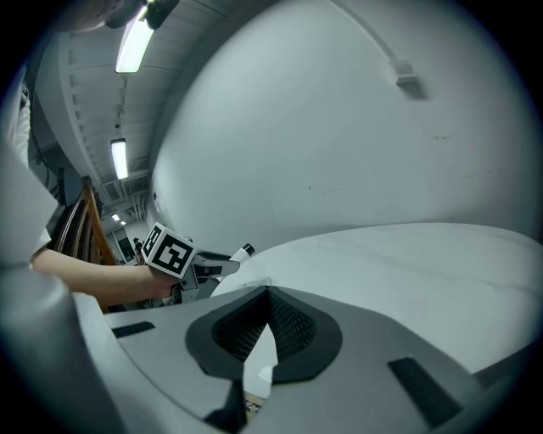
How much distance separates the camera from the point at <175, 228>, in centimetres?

205.1

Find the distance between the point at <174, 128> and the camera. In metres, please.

1.032

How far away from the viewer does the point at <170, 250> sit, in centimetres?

18.8

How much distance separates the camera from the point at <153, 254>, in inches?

6.7

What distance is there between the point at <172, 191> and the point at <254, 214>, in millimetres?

1522

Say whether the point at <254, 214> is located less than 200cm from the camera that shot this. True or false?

True

